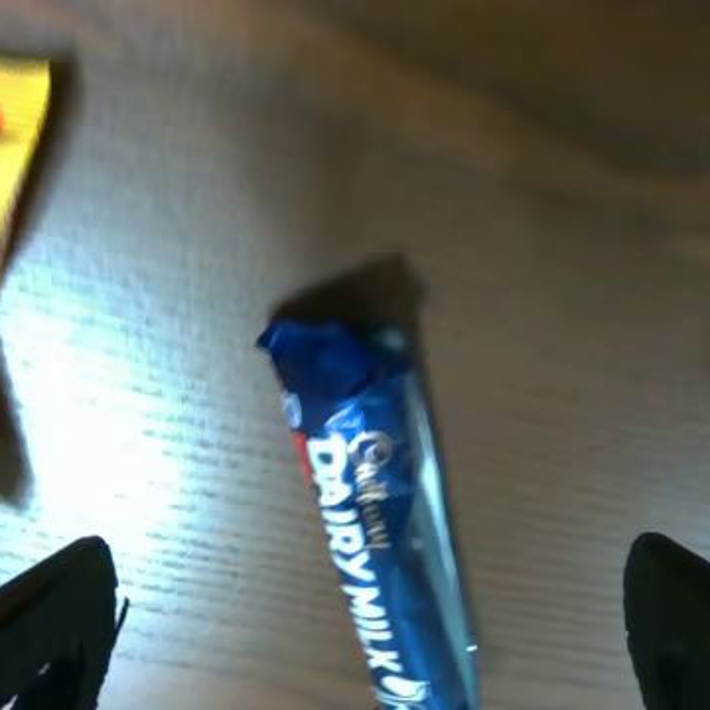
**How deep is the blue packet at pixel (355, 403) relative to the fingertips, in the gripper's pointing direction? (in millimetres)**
56 millimetres

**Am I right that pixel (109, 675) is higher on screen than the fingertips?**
no

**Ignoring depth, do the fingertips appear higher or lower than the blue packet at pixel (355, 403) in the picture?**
lower

